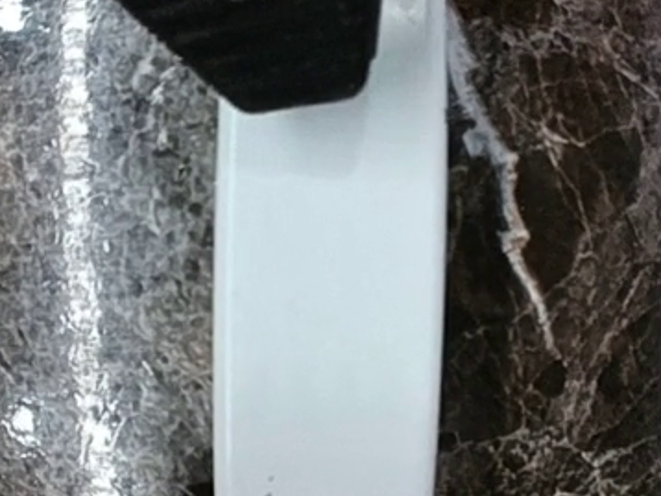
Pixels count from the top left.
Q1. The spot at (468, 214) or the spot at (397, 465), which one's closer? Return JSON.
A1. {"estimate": "spot at (397, 465)"}

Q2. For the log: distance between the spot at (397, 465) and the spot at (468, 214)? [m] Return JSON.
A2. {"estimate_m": 0.045}

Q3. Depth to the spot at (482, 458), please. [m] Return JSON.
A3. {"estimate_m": 0.103}

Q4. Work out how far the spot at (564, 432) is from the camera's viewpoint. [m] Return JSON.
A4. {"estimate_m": 0.103}

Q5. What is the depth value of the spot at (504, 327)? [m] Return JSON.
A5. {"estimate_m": 0.103}

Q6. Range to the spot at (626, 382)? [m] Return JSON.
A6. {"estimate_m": 0.102}

